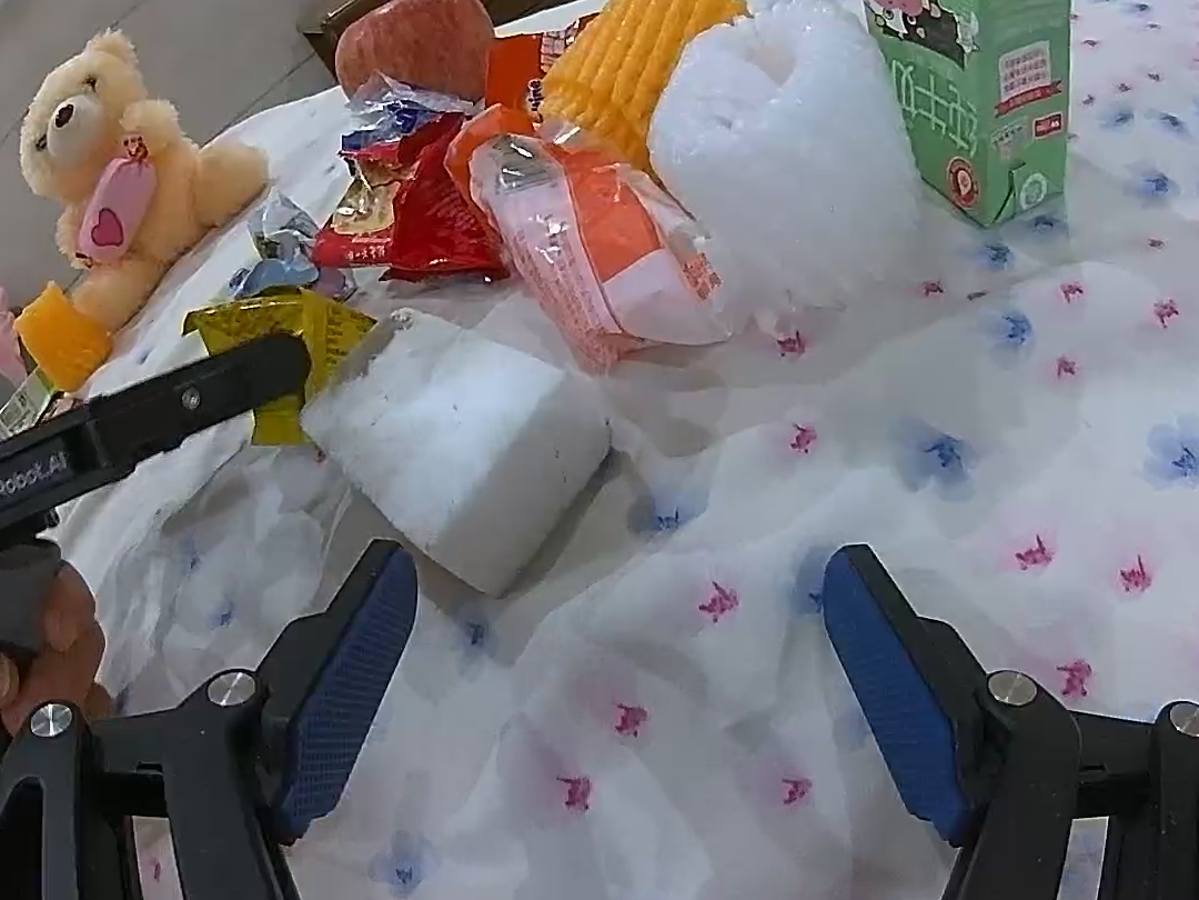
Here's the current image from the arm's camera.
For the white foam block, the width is 4.8 cm.
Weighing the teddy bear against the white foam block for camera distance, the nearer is the white foam block.
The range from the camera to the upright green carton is 12.2 cm.
